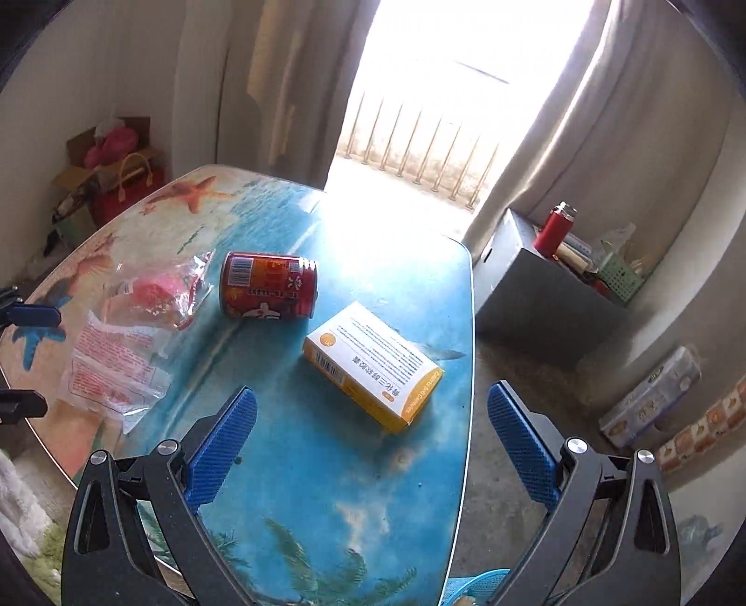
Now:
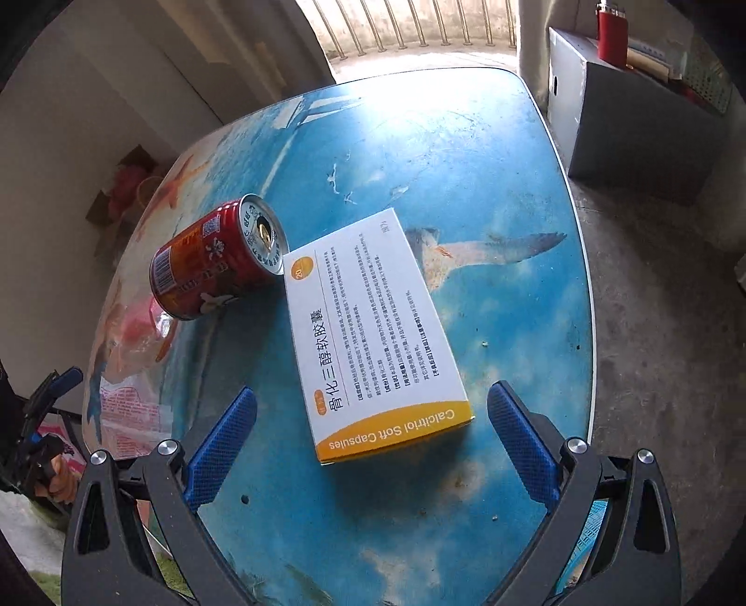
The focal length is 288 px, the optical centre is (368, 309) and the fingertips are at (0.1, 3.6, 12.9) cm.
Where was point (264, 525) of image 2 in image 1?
[251, 483]
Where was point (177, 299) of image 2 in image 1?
[241, 295]
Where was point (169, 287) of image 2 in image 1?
[240, 284]
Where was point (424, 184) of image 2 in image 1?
[397, 304]
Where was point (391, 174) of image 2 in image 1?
[379, 289]
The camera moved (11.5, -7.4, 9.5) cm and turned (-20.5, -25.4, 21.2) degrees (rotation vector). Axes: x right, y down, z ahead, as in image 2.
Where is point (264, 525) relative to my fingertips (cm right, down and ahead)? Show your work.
Same point in image 1: (251, 483)
Lens distortion: too large to triangulate
Depth: about 14.4 cm
Right of the camera: about -7.0 cm
Down from the camera: about 14.6 cm
From the fingertips = (right, down, depth) - fingertips = (-7.0, 14.6, 14.4) - (0.1, 3.6, 12.9) = (-7.1, 11.0, 1.5) cm
Between the fingers? no
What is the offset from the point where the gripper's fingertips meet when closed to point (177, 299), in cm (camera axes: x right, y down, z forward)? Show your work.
Same point in image 1: (241, 295)
Lens distortion: too large to triangulate
Depth: about 16.7 cm
Right of the camera: about -13.2 cm
Down from the camera: about -0.7 cm
From the fingertips = (right, down, depth) - fingertips = (-13.2, -0.7, 16.7) - (0.1, 3.6, 12.9) = (-13.3, -4.3, 3.8) cm
Between the fingers? no
